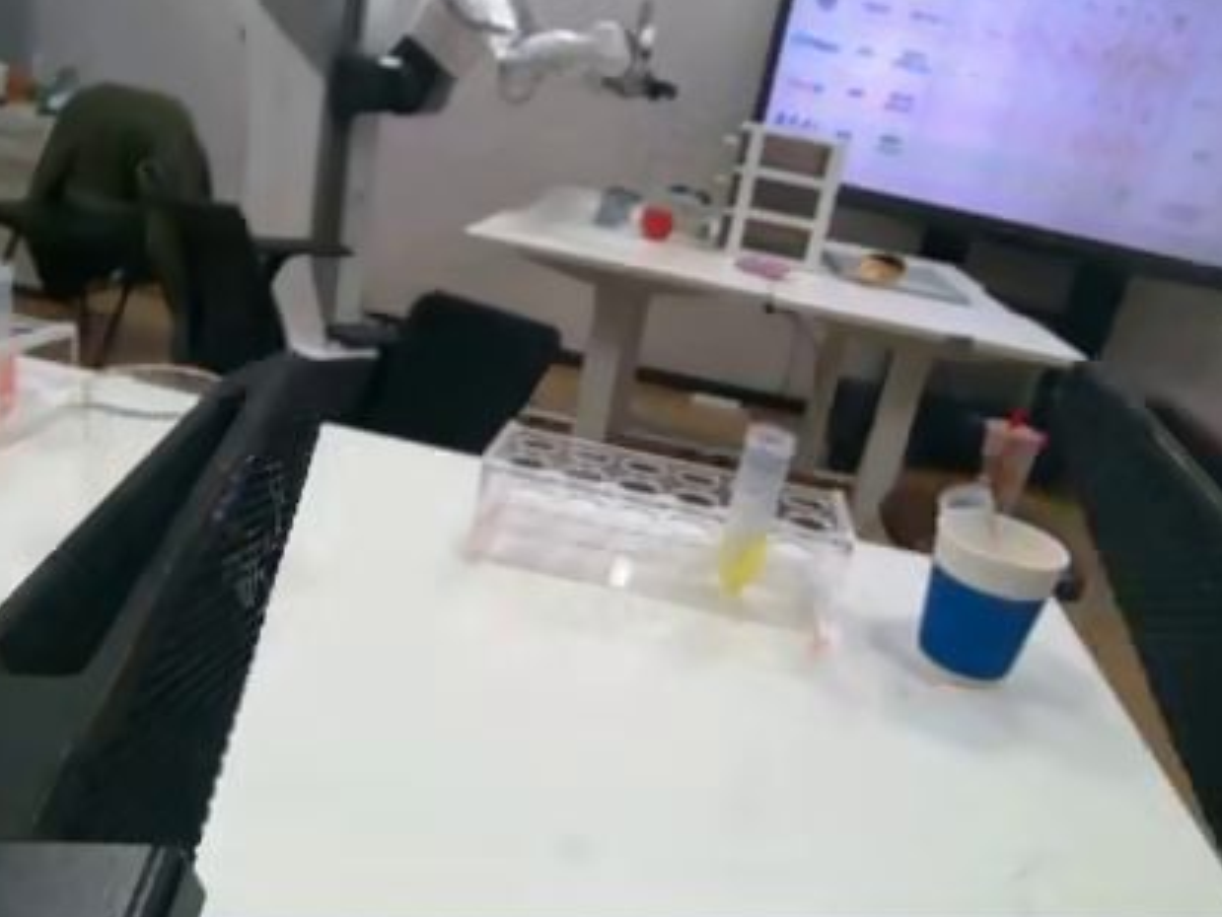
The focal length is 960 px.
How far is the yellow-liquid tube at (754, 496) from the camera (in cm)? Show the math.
Real size ≈ 10.9 cm
Edges: (728, 590), (774, 427)
Size in pixels = sqrt((774 - 728)^2 + (590 - 427)^2) = 169 px
Distance = focal length * real size / size in pixels = 960 * 10.9 / 169 = 61.9 cm
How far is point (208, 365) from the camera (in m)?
1.46
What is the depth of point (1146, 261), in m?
2.94
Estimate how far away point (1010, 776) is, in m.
0.51
